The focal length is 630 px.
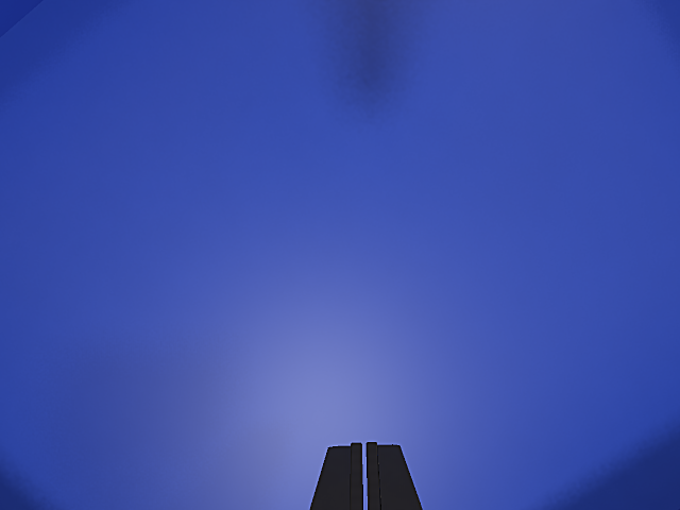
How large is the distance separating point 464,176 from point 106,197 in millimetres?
102

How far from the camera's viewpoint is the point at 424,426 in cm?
20.4

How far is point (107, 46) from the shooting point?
17.2cm

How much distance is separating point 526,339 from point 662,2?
0.338 ft

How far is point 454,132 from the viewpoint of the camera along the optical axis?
0.178 meters

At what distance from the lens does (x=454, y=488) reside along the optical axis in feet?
0.690

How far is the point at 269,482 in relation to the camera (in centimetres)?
20.9

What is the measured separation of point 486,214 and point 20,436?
6.31 inches

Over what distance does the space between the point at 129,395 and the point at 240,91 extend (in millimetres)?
100

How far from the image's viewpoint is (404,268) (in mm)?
189

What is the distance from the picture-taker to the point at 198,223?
18.5cm

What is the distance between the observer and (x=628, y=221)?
185 millimetres

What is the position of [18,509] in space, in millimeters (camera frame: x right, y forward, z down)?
(-105, 211, 83)

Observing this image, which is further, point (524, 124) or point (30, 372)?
point (30, 372)

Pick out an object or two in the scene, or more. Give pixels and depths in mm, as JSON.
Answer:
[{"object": "bin", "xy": [367, 252], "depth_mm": 188}]

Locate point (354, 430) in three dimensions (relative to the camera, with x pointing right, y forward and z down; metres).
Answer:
(0.005, 0.204, 0.057)
